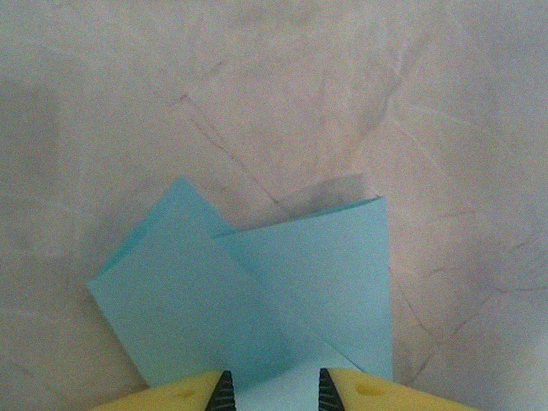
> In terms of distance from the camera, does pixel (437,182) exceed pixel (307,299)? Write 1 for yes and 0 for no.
1
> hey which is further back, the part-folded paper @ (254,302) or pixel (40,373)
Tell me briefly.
The part-folded paper @ (254,302) lies farther out.
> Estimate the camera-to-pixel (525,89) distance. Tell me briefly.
Close to 6.1 inches.
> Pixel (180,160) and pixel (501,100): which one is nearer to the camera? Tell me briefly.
Looks like pixel (180,160).
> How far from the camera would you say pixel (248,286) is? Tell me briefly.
Pixel (248,286) sits about 3.6 inches away.
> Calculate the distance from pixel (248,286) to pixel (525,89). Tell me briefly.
About 5.1 inches apart.
